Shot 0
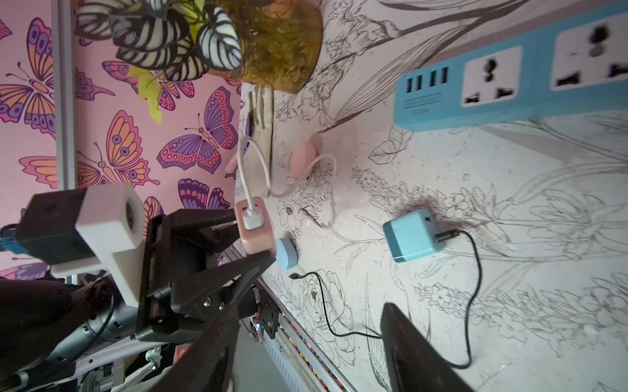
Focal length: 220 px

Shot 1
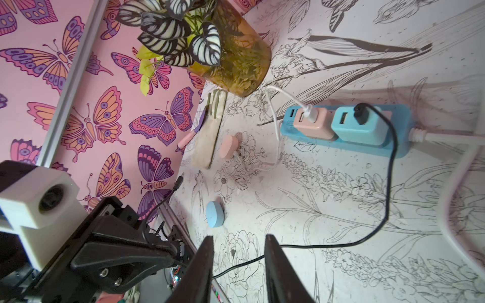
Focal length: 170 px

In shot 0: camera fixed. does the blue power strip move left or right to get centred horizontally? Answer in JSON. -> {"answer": "left"}
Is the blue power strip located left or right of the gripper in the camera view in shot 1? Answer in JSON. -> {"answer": "right"}
